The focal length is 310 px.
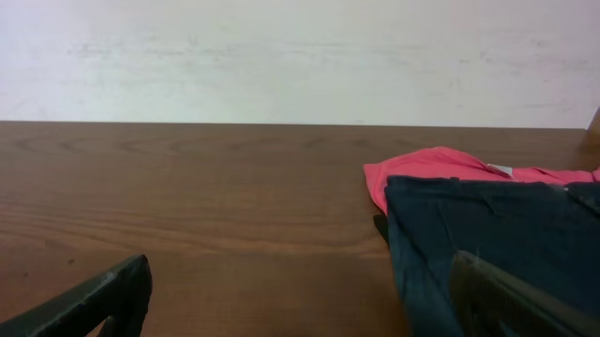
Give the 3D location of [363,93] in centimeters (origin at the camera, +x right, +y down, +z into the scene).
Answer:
(12.2, -13.8, 56.4)

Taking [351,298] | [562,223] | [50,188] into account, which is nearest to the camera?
[351,298]

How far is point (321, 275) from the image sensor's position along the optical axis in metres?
0.30

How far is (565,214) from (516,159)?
0.608 ft

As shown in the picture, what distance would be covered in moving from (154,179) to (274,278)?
0.830ft

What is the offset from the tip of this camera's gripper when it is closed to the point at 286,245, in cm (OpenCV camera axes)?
(-1.2, 5.0, 23.5)

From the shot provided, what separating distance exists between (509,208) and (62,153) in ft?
2.19

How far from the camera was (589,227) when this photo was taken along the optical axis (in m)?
0.32

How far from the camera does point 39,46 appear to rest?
0.55 m

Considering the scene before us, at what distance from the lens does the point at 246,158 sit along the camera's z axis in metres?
0.49

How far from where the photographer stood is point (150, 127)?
59.7 centimetres

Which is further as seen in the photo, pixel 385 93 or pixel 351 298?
pixel 385 93

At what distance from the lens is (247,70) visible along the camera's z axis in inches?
21.41

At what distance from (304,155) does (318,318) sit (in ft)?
0.93

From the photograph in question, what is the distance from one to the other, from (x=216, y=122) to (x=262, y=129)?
0.306 ft

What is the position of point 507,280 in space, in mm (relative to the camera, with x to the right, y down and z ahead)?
(50, 27, 72)

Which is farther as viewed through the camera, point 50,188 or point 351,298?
point 50,188

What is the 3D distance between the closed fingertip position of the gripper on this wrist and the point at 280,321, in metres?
0.19

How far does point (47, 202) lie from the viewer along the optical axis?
1.294ft

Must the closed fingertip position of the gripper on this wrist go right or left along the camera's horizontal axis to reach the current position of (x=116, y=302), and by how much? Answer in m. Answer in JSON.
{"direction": "left", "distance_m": 0.047}

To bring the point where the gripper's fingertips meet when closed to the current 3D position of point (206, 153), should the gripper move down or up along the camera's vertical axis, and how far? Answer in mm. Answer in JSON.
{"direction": "up", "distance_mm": 59}

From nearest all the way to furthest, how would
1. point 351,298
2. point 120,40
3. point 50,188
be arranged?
point 351,298, point 50,188, point 120,40

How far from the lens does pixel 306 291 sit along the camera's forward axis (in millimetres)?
281

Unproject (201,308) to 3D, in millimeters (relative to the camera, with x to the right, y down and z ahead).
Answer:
(-84, 124, 266)

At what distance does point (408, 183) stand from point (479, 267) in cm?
32.7

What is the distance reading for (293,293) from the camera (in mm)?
279
